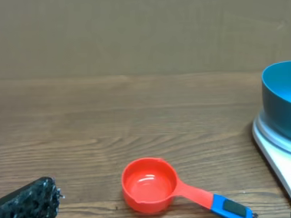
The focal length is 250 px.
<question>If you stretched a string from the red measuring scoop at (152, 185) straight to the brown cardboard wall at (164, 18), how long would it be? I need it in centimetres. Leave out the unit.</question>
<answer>38.8</answer>
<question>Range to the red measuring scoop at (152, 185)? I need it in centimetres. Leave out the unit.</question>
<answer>29.9</answer>
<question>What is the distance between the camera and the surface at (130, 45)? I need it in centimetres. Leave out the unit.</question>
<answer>58.5</answer>
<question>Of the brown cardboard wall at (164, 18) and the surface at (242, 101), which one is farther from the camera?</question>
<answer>brown cardboard wall at (164, 18)</answer>
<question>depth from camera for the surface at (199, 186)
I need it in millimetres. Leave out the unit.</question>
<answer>308</answer>
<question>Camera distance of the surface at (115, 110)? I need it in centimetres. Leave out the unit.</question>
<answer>48.0</answer>
